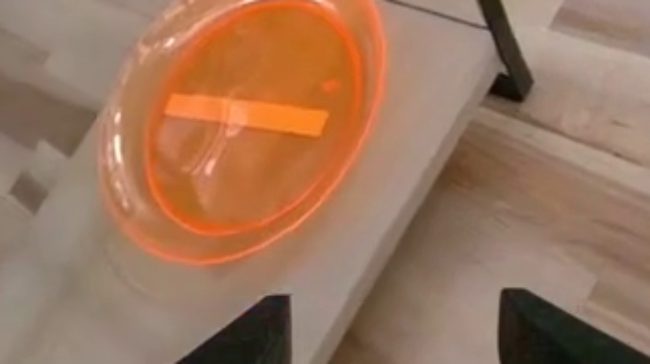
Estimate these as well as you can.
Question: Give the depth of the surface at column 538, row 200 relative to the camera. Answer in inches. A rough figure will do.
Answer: 11 in

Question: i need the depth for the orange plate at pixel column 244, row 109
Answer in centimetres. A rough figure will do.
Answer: 32 cm

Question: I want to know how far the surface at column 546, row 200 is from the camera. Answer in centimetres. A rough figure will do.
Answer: 28 cm

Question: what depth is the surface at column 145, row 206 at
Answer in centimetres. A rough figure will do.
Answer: 32 cm

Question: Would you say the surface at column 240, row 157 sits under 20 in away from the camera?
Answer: yep

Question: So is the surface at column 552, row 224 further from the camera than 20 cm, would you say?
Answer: yep

